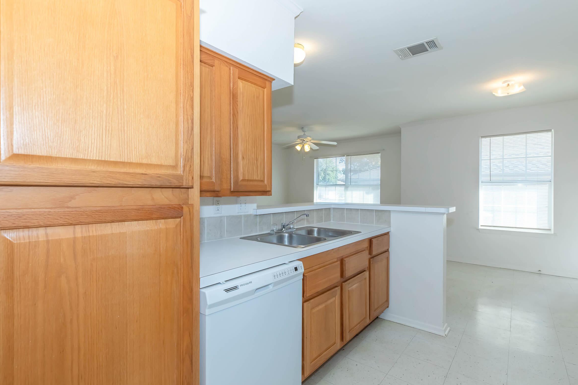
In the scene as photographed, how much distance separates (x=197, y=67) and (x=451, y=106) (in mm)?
4541

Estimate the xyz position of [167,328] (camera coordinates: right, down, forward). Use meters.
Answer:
(-0.42, 0.47, 1.01)

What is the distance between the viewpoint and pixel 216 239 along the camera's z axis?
213 centimetres

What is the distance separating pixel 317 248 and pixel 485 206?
4.32 metres

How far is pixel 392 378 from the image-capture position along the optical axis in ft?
6.62

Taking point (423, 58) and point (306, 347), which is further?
point (423, 58)

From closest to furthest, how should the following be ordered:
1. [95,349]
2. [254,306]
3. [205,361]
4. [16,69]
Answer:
[16,69] < [95,349] < [205,361] < [254,306]

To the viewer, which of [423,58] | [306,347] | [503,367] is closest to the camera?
[306,347]

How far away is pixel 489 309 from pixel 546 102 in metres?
3.25

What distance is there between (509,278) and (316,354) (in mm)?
3832

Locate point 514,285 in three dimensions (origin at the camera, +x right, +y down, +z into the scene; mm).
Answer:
(3049, 1253, 3938)

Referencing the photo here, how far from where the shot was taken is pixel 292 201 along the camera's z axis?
8601 mm

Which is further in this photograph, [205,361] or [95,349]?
[205,361]

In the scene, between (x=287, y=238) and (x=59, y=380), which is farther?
(x=287, y=238)

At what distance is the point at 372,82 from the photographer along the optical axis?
11.4 feet

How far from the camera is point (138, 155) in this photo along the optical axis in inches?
36.5

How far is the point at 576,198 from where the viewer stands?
13.6 ft

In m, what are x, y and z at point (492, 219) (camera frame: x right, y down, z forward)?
(3.41, 0.46, 4.89)

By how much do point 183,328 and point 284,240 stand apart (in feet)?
4.84

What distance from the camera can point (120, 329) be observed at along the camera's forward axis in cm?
90

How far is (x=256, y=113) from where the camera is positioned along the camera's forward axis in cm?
188

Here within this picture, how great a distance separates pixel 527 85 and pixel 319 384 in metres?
4.13

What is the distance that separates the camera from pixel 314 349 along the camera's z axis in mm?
1883
